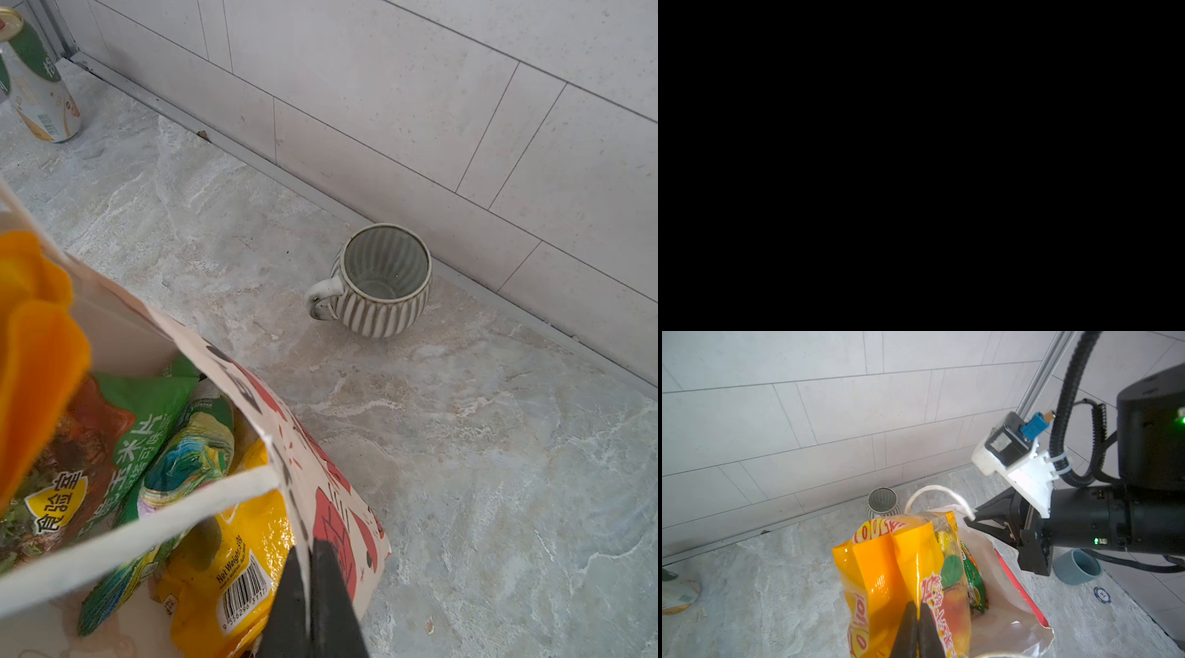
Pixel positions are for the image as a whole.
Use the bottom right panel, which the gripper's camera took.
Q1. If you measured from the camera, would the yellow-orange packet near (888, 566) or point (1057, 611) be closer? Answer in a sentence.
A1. Pretty sure it's the yellow-orange packet near (888, 566).

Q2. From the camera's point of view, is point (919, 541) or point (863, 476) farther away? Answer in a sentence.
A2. Point (863, 476) is farther.

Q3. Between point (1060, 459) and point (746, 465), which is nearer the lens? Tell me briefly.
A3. Going with point (1060, 459).

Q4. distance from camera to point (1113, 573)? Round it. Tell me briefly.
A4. Roughly 23 inches.

